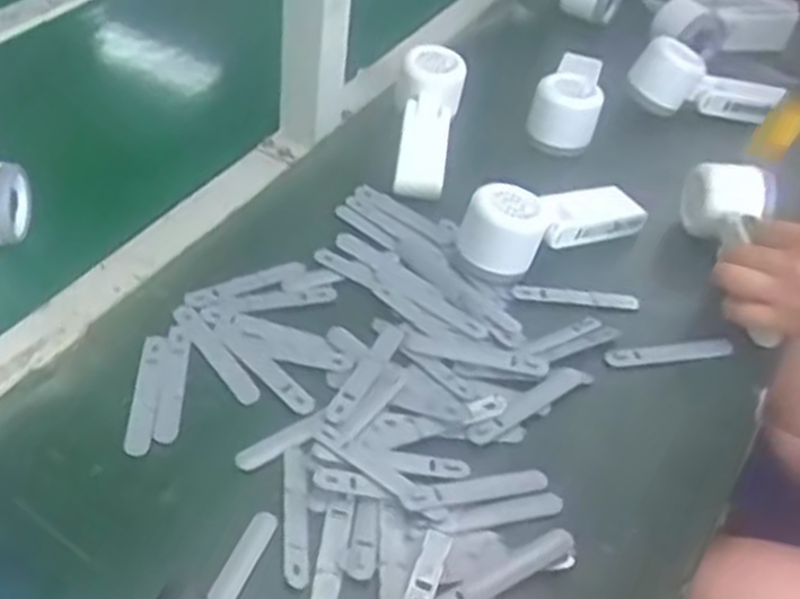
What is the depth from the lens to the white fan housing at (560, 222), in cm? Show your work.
Edge pixels: (456, 230), (641, 229)
Actual size across the line of sight ≈ 14.0 cm
Apparent size = √((641 − 456)² + (230 − 229)²) = 185 px
Focal length ≈ 900 px
Depth = focal length × actual size ÷ apparent size = 900 × 14.0 ÷ 185 = 68.1 cm
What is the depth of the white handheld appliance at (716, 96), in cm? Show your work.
Edge pixels: (634, 61), (763, 120)
Actual size across the line of sight ≈ 13.2 cm
Apparent size = √((763 − 634)² + (120 − 61)²) = 142 px
Depth = focal length × actual size ÷ apparent size = 900 × 13.2 ÷ 142 = 83.7 cm
